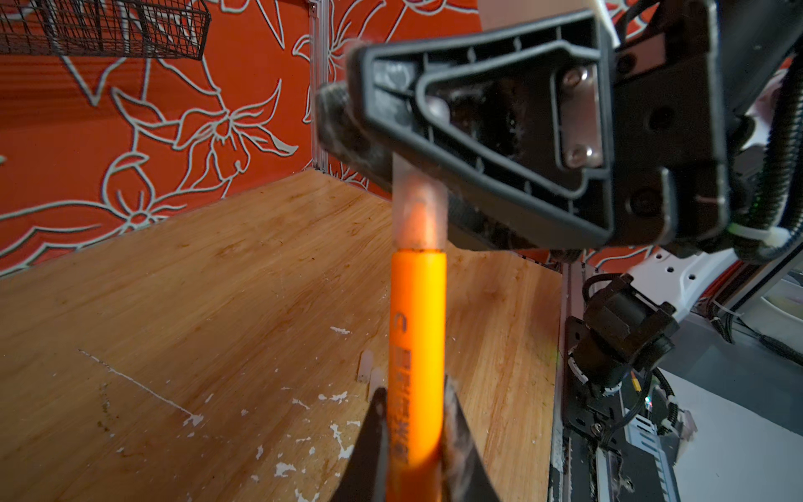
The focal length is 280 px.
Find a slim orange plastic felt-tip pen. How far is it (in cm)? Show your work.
Location: (422, 431)
Endpoints: (389, 328), (444, 330)
Size in pixels = √((444 - 389)² + (330 - 328)²) = 55 px
True size ≈ 1.4 cm
Depth = focal length · true size / size in pixels = 280 · 1.4 / 55 = 7.1 cm
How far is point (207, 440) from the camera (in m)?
0.278
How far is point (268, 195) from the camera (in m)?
0.662
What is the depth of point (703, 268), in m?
0.302
